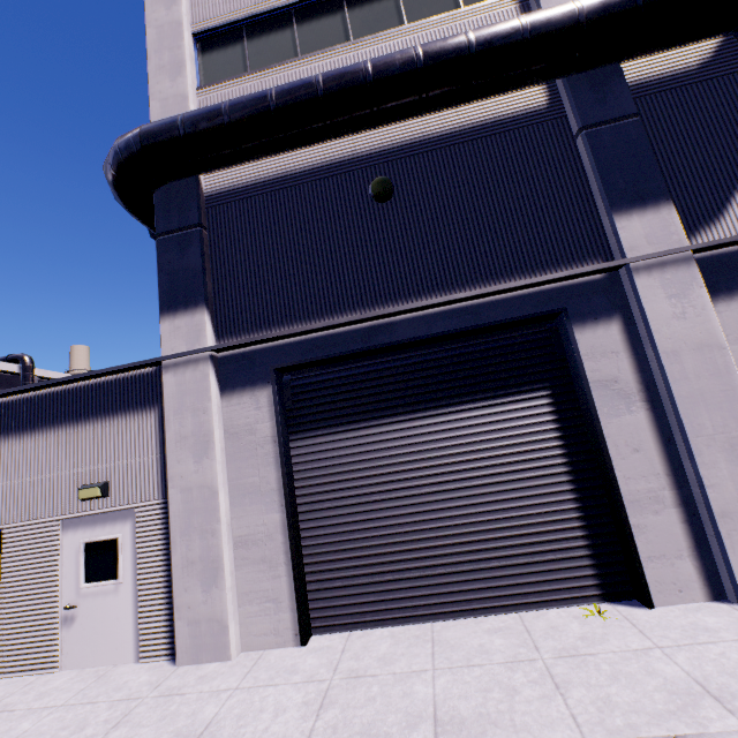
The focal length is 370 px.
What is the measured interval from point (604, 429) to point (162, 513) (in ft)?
24.2

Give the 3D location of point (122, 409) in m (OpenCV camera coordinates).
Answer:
(-4.57, 0.76, 6.86)

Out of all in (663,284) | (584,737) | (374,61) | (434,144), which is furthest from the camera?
(434,144)

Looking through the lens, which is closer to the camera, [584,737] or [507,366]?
[584,737]

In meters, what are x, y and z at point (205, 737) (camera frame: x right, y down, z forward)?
(-1.78, 4.02, 4.03)

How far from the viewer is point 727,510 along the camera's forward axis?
16.4 feet

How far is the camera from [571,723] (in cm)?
341

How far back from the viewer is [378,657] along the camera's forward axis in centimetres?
499

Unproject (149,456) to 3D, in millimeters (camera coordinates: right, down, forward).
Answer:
(-3932, 1558, 6605)

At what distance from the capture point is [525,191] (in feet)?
21.2

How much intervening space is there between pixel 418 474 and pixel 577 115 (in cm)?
674

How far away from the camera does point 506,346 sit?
632 cm

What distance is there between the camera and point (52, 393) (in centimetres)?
714

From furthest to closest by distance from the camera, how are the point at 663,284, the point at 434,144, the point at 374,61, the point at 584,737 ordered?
the point at 434,144
the point at 374,61
the point at 663,284
the point at 584,737

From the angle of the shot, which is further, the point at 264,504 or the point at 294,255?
the point at 294,255

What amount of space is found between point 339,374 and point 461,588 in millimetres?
3978

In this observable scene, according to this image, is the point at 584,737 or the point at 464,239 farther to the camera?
the point at 464,239

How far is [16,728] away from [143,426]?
413cm

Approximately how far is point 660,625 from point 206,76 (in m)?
12.7

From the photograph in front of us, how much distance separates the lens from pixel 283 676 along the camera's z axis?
16.2 feet

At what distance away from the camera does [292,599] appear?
19.0 feet

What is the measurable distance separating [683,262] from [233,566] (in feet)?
28.0

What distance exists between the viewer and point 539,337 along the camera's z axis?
20.6ft
